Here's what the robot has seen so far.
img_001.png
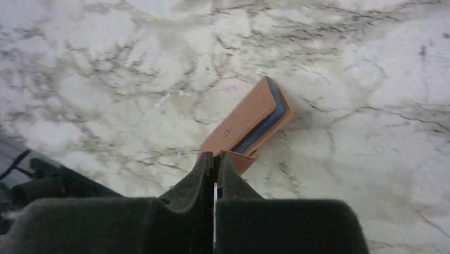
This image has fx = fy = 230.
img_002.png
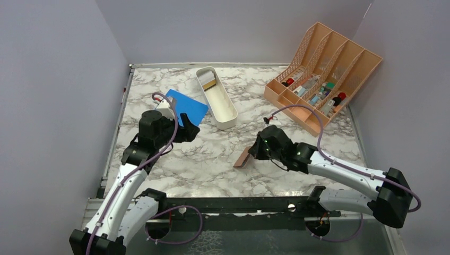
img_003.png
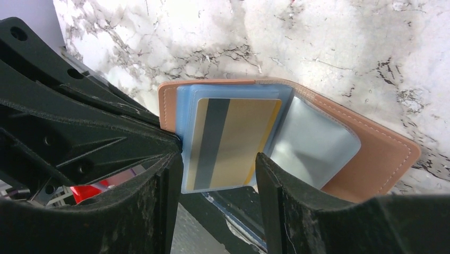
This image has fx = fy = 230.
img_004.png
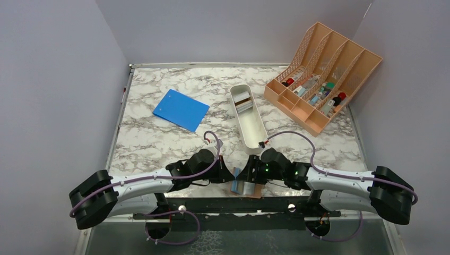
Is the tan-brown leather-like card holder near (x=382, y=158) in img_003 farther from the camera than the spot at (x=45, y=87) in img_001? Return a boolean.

false

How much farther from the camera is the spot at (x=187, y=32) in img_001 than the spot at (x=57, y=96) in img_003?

0.137 m

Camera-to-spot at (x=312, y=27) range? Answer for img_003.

roughly 0.128 m

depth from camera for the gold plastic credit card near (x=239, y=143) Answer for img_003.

roughly 0.157 m

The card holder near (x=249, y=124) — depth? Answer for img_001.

roughly 0.178 m

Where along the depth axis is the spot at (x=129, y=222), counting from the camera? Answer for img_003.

roughly 0.068 m

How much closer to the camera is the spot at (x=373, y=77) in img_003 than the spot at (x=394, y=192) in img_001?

0.083 m

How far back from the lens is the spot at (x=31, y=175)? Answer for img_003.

roughly 0.148 m

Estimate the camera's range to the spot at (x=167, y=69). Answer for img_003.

roughly 0.249 m

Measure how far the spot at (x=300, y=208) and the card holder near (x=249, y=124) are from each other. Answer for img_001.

roughly 0.147 m

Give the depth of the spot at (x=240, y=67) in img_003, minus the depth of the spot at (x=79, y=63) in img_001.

-0.184 m

